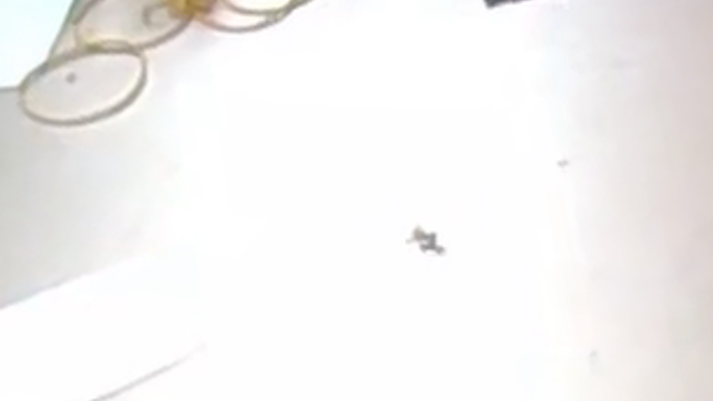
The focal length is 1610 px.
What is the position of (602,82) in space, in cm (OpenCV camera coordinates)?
(8.6, -4.1, 56.4)

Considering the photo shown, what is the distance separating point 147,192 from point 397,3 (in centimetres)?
13.5

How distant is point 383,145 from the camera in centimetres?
55.0

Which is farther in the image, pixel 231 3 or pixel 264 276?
pixel 231 3

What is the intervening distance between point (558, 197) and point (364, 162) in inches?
2.65

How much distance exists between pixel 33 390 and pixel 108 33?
183 millimetres

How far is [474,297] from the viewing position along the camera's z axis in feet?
1.60

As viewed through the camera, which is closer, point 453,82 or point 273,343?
point 273,343

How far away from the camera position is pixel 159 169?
1.797 ft

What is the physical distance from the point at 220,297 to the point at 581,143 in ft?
0.44

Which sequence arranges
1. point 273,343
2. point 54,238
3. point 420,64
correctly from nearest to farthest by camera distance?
point 273,343 → point 54,238 → point 420,64

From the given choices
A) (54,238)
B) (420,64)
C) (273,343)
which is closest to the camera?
(273,343)

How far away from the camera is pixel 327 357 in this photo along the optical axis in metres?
0.47

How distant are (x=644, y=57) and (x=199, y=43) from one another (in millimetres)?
166

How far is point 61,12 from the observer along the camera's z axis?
65.3 centimetres

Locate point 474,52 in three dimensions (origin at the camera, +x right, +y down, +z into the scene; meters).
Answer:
(0.043, -0.054, 0.584)

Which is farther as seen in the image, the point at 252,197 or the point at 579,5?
the point at 579,5

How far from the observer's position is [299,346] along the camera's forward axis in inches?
18.88

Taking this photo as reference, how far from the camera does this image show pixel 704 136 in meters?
0.53

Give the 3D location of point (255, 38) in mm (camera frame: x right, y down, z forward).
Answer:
(-38, -61, 612)

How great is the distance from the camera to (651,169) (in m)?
0.53

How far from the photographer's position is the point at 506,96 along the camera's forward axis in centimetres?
55.8

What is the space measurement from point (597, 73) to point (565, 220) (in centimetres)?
7.8
